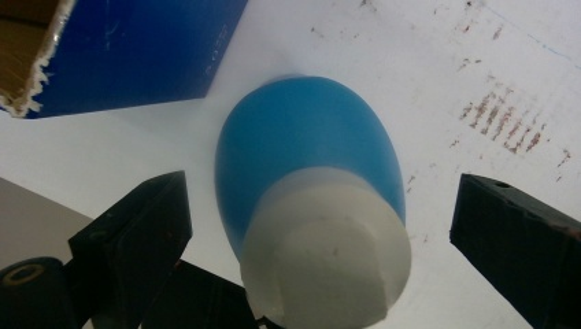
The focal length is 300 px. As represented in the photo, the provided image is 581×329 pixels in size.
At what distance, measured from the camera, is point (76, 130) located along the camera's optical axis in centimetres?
23.5

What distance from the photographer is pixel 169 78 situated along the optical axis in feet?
0.46

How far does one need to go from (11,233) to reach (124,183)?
12.5 centimetres

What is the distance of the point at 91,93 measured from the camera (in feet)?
0.29

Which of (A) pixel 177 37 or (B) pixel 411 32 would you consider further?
(B) pixel 411 32

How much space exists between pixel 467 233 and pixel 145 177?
235mm

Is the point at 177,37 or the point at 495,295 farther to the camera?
the point at 495,295

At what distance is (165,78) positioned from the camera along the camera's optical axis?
0.13 meters

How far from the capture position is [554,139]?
0.812 ft

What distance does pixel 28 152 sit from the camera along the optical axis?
238 mm

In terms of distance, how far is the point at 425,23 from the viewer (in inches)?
8.66

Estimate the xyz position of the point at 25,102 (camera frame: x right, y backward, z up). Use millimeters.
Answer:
(-63, -70, 15)

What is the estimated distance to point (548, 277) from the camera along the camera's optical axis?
64 millimetres

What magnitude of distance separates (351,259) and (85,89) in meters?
0.09

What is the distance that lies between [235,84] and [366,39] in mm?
105

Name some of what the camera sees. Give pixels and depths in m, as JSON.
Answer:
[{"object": "white cap", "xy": [328, 267], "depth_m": 0.046}, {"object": "blue bottle", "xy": [308, 130], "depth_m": 0.070}]

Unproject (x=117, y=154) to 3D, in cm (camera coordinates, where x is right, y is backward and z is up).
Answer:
(-14.2, -24.1, 0.9)
